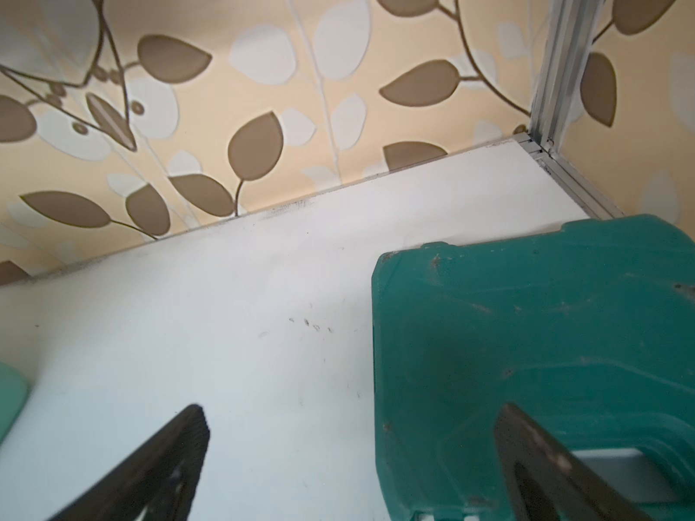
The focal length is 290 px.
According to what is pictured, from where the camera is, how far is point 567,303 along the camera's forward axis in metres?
0.215

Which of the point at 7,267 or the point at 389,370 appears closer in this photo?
the point at 389,370

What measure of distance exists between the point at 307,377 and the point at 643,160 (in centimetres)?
39.5

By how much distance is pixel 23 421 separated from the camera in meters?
0.336

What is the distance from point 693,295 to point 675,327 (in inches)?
1.11

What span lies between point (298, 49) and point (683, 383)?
0.443 meters

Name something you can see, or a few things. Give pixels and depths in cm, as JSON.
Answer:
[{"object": "dark green case", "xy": [555, 337], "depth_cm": 20.4}]

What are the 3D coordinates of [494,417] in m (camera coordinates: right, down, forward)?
(0.092, 0.092, 0.185)

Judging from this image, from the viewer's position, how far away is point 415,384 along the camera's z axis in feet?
0.682

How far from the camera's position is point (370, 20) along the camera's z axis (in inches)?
13.66

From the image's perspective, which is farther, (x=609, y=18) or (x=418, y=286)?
(x=609, y=18)

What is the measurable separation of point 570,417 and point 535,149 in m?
0.381

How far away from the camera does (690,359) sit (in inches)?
6.90

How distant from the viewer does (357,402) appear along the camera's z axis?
0.259m

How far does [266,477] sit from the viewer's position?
9.51 inches

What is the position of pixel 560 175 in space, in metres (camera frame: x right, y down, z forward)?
(0.293, -0.109, 0.401)

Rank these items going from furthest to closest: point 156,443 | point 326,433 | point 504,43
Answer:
1. point 504,43
2. point 326,433
3. point 156,443

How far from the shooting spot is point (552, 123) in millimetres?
414
